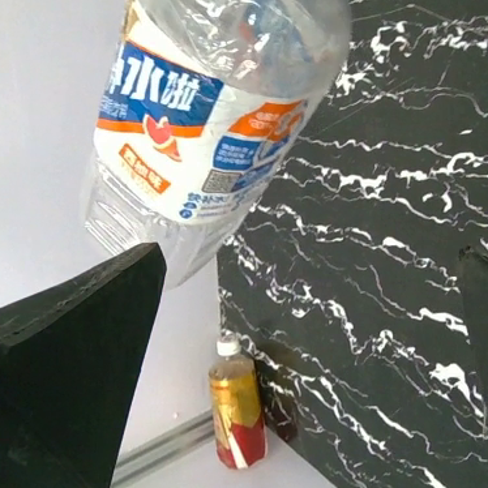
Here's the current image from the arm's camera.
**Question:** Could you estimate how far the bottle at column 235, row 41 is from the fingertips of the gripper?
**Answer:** Roughly 6.5 centimeters.

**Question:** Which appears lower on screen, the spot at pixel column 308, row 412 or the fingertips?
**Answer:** The spot at pixel column 308, row 412.

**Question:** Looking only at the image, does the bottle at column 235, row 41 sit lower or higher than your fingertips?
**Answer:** Higher.

